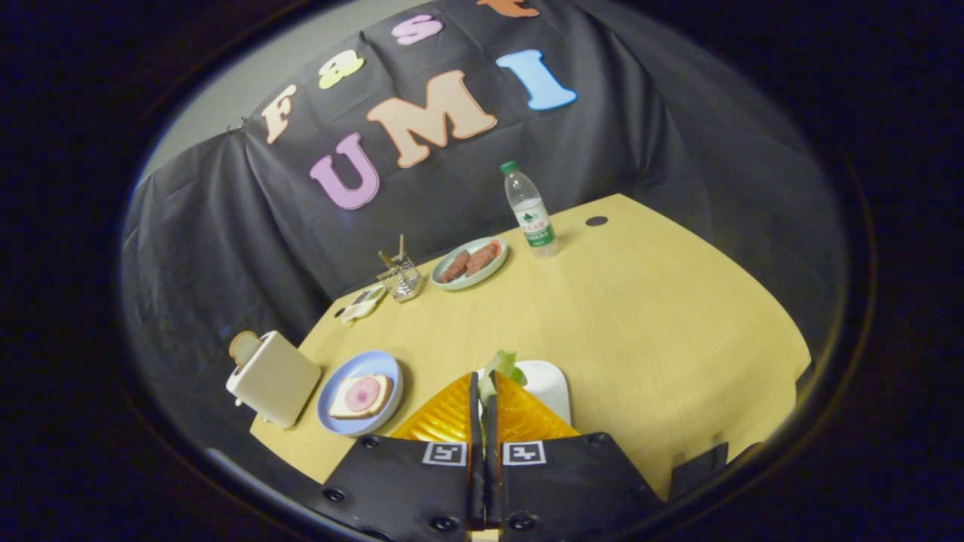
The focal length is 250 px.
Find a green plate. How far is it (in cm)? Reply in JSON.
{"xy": [493, 266], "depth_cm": 55.6}
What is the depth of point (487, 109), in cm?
62.3
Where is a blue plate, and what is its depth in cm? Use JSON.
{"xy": [337, 388], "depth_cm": 37.9}
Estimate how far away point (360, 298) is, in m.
0.771
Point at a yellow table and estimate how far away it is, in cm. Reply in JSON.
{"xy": [640, 316], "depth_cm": 29.1}
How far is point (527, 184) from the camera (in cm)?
44.8
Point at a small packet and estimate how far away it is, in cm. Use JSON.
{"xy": [363, 301], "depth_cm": 73.4}
